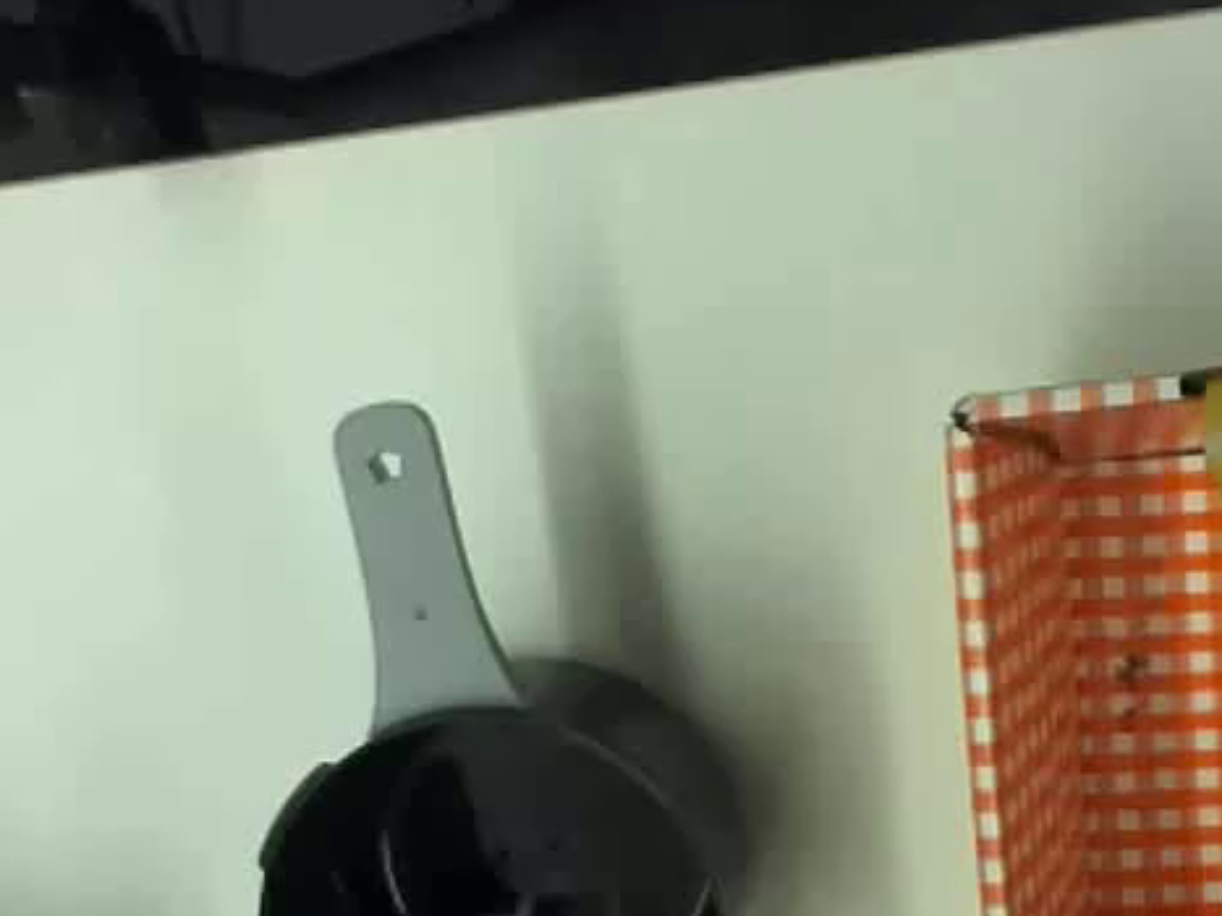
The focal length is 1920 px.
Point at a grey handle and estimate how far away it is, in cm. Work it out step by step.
Location: (438, 655)
Endpoints: (383, 406), (446, 711)
Apparent size = √((446 − 383)² + (711 − 406)²) = 311 px
Physical size ≈ 7.3 cm
Depth = focal length × physical size ÷ apparent size = 1920 × 7.3 ÷ 311 = 45.1 cm
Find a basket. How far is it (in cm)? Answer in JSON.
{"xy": [1170, 629], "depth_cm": 49.5}
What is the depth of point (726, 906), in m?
0.47
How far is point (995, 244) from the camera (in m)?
0.49
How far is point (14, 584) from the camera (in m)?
0.54
